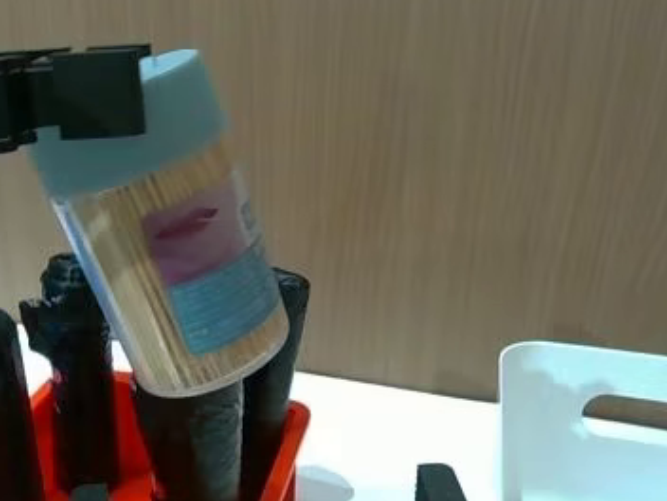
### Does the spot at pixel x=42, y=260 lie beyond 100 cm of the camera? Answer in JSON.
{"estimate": false}

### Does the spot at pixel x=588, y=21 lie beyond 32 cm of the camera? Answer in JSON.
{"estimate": true}

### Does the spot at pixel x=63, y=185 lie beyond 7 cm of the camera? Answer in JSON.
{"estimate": true}

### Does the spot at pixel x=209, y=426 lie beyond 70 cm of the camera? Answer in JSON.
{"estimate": false}

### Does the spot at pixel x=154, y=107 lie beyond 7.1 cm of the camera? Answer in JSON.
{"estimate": true}

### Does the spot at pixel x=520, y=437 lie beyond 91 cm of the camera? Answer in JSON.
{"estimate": false}

